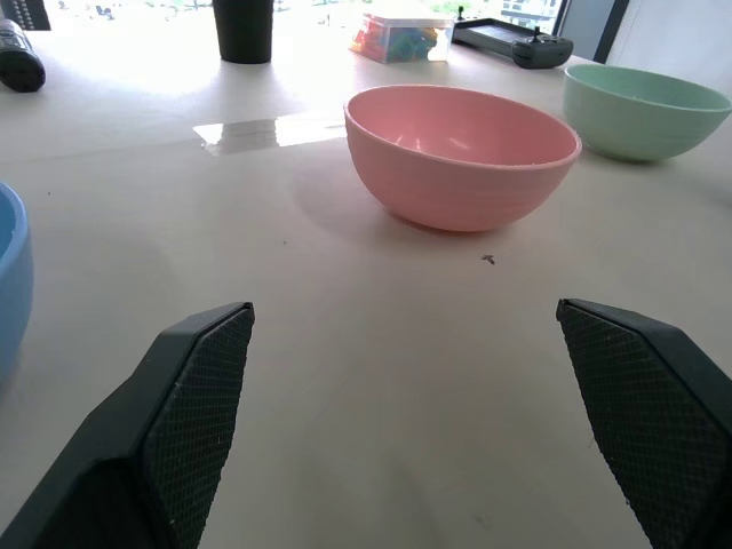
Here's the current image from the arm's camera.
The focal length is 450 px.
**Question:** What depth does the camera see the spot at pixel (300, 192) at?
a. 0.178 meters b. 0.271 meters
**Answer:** b

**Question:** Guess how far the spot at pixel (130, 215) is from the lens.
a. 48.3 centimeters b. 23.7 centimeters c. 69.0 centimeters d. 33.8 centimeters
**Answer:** b

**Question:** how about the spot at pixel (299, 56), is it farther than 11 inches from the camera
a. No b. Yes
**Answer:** b

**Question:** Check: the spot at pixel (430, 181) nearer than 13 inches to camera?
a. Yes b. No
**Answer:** a

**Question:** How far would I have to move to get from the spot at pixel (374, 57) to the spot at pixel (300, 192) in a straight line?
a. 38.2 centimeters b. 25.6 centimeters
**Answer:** a

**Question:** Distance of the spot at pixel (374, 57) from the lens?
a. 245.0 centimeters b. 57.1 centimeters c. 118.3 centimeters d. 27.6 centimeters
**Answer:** b

